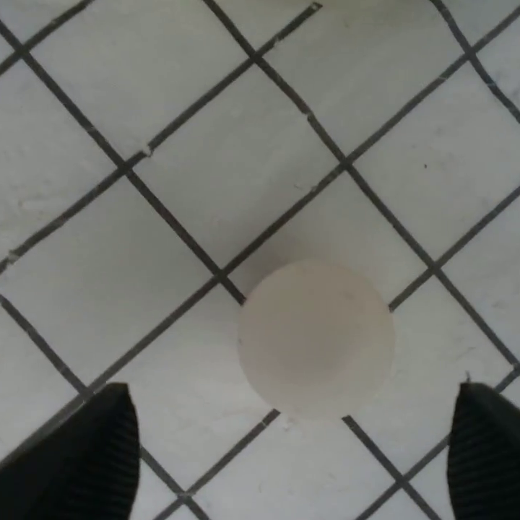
> Calculate the distance from the ball @ (x=316, y=340) to the tablecloth @ (x=466, y=108). In inches, please. Number only.
3.4
> teleop here, will the ball @ (x=316, y=340) fit between the pads at 0.6 in open? True or false?
False
